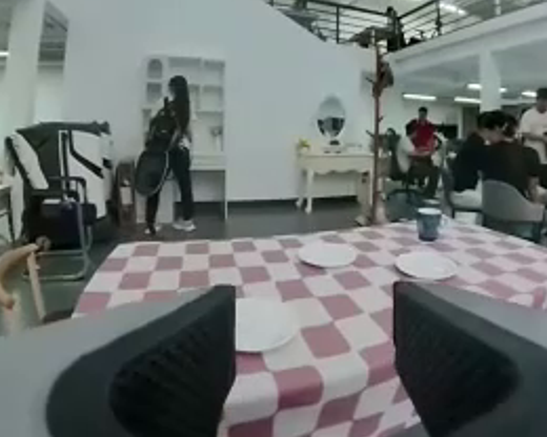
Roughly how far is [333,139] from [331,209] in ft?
3.342

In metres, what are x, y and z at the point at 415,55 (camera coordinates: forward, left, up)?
(5.262, -2.786, 3.128)

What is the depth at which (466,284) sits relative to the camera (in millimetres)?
670

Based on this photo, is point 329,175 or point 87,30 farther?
point 329,175

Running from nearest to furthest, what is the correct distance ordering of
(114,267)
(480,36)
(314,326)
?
(314,326) → (114,267) → (480,36)

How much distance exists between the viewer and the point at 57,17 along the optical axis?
117.51 inches

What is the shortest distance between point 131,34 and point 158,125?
1.424 m

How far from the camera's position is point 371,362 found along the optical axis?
1.583ft

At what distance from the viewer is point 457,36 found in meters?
4.081

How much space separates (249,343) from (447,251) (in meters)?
0.640

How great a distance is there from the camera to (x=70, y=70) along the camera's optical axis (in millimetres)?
3321

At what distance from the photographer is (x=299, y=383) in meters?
0.451

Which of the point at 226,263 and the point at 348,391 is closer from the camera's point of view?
the point at 348,391

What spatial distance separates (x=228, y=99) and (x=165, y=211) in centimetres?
157.4

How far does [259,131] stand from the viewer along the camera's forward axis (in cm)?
408.1

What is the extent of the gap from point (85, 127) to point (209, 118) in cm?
158.9

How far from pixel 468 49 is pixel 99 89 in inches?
215.56

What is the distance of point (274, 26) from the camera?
3752 millimetres

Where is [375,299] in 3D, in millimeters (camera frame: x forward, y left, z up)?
(649, -205, -173)

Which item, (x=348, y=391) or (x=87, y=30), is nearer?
(x=348, y=391)

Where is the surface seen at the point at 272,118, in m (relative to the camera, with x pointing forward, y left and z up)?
(4.080, 0.032, 1.312)

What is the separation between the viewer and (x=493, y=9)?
12.488ft

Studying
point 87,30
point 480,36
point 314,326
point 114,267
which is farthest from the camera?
point 480,36
